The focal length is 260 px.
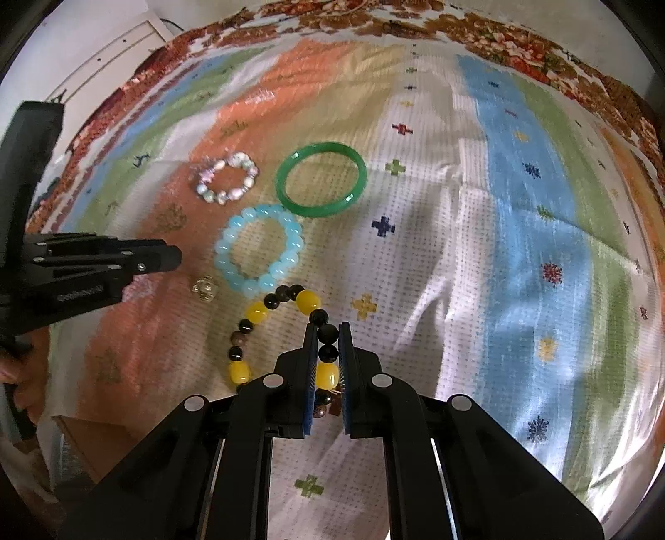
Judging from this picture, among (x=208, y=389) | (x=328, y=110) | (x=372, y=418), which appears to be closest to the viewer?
(x=372, y=418)

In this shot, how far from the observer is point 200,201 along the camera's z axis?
208 millimetres

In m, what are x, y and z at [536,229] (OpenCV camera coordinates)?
(0.169, -0.035, 0.159)

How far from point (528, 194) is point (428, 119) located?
0.124m

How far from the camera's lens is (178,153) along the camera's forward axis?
248 mm

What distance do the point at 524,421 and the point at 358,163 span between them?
0.744 feet

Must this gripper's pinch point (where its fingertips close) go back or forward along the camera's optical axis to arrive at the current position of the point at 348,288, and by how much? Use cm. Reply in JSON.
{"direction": "forward", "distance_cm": 3.0}

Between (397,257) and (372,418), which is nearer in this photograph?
(372,418)

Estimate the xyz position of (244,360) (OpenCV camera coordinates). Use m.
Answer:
(-0.055, 0.056, 0.147)

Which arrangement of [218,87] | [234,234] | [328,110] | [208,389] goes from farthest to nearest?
[218,87] > [328,110] > [234,234] > [208,389]

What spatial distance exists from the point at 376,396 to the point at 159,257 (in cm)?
15.4

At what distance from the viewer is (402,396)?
68mm

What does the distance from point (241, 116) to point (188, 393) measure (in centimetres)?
30.0

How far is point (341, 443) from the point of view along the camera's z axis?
0.120 metres

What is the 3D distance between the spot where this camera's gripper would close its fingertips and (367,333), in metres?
0.027

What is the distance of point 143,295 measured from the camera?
17.4 centimetres

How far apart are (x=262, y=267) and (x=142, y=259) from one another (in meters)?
0.083

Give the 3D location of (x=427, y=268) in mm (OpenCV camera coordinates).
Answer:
(62, -2, 158)

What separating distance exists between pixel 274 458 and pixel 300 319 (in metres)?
0.089

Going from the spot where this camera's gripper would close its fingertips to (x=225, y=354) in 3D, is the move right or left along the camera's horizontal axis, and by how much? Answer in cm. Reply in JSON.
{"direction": "left", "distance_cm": 7.0}

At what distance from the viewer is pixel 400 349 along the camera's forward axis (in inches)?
5.54

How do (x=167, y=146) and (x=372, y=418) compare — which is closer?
(x=372, y=418)

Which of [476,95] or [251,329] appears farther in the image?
[476,95]

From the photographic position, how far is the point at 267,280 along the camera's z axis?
167 mm

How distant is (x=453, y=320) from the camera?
143mm

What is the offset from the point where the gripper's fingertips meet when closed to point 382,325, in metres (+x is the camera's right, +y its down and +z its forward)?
(0.029, -0.005, 0.018)

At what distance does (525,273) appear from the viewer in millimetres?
147
